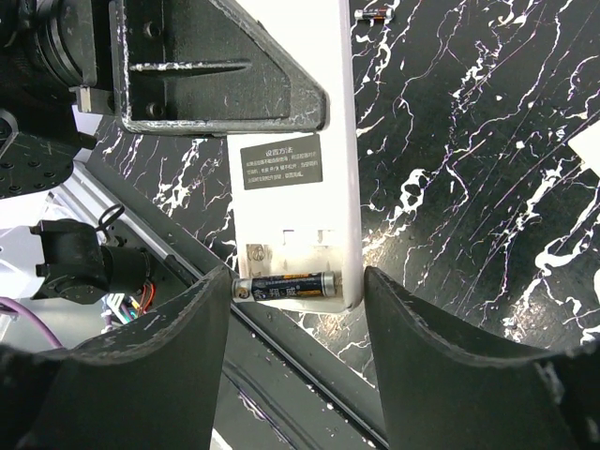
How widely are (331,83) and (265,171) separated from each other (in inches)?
1.60

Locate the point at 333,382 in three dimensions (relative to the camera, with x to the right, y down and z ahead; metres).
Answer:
(0.030, 0.155, 0.372)

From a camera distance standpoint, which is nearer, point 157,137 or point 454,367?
point 454,367

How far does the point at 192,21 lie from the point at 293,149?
6.4 cm

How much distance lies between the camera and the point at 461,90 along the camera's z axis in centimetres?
34.6

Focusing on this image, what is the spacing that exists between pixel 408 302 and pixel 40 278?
1.307 feet

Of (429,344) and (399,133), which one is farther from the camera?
(399,133)

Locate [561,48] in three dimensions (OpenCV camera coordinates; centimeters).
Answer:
(22.1, -15.5, 31.1)

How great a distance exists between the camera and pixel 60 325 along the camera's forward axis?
1.979ft

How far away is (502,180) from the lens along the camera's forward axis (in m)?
0.319

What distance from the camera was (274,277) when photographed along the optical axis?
5.75 inches

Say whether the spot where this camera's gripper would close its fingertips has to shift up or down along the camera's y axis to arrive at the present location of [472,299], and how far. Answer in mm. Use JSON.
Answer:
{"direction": "down", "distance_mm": 42}

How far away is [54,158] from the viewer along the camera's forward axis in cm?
23.5

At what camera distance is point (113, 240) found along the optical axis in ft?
1.786

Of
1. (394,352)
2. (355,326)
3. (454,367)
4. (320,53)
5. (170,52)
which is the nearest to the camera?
(454,367)

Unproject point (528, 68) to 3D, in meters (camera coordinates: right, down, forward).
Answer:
(0.199, -0.142, 0.321)

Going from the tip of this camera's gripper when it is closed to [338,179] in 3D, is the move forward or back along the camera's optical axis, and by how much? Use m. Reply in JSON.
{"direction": "back", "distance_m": 0.019}

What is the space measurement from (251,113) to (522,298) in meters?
0.278

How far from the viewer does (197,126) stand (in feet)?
0.454

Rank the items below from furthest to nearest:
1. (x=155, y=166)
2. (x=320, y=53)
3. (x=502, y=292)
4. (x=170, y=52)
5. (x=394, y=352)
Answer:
(x=155, y=166)
(x=502, y=292)
(x=170, y=52)
(x=320, y=53)
(x=394, y=352)

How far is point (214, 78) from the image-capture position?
13.9cm

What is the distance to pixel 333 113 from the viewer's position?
0.416 feet

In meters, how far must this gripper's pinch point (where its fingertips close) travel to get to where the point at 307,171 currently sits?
0.043

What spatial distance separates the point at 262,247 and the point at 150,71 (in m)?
0.082

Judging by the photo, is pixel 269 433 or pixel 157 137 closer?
pixel 269 433

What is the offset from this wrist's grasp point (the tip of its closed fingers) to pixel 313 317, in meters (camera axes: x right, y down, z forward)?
(0.012, 0.074, 0.238)

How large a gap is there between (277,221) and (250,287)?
0.092 feet
